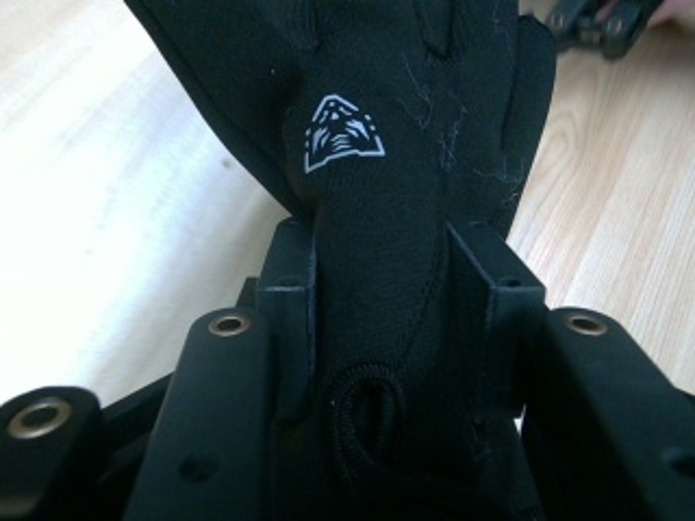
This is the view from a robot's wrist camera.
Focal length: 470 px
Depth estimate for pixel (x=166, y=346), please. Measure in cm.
17.0
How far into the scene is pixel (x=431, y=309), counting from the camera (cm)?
9.1
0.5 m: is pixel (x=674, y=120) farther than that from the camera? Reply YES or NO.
NO
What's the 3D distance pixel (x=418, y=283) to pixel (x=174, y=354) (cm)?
11.3
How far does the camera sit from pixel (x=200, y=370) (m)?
0.066
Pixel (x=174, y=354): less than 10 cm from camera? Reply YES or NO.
NO
